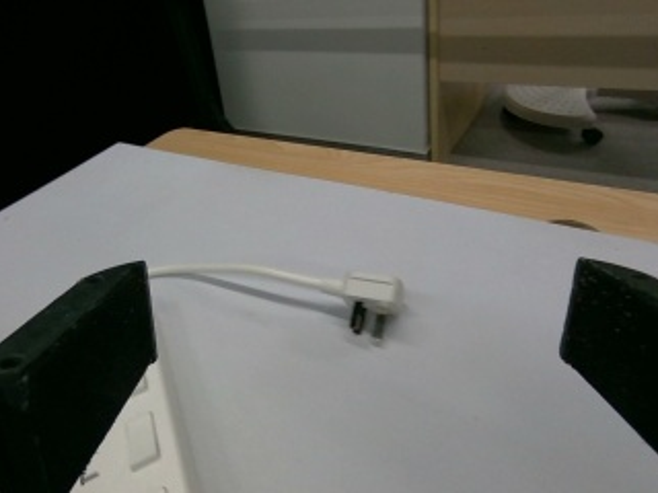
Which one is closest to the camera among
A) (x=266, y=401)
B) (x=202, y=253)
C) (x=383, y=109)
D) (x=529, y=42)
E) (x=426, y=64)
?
(x=266, y=401)

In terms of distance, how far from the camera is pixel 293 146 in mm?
563

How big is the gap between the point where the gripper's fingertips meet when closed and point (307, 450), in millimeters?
154

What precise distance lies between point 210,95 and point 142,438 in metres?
1.398

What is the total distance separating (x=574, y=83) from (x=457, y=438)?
1362 millimetres

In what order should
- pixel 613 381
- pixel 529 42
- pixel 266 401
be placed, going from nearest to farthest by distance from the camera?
pixel 613 381, pixel 266 401, pixel 529 42

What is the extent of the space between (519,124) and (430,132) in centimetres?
50.0

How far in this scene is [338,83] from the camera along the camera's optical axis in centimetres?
146.7

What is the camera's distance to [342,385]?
258 millimetres

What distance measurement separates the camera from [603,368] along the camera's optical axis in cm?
8.7

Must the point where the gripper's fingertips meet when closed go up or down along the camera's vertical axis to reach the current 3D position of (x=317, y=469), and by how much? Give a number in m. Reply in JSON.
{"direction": "down", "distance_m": 0.105}

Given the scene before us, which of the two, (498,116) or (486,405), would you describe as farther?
(498,116)

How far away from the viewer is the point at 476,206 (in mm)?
406

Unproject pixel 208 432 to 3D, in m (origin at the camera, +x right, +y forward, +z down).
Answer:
(-0.067, 0.246, 0.103)

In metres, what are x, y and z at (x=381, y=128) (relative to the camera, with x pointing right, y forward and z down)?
(0.176, 1.521, -0.401)

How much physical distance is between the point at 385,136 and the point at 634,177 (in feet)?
2.542

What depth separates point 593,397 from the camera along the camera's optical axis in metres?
0.231

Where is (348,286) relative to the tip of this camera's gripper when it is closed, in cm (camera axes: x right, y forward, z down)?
(0.6, 16.2, 1.8)

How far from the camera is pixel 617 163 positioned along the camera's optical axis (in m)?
1.453

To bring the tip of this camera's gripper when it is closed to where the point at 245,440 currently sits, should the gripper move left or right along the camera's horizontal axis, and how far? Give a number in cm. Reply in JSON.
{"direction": "left", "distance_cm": 5.1}

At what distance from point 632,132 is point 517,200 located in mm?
1534

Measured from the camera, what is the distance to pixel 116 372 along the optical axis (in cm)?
7.8

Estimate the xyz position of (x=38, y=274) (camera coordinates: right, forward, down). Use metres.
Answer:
(-0.259, 0.389, 0.025)

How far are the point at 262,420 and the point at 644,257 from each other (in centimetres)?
27.0

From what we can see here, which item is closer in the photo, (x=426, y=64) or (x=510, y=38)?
(x=510, y=38)

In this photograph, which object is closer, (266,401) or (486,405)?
(486,405)

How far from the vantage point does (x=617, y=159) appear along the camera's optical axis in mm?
1474
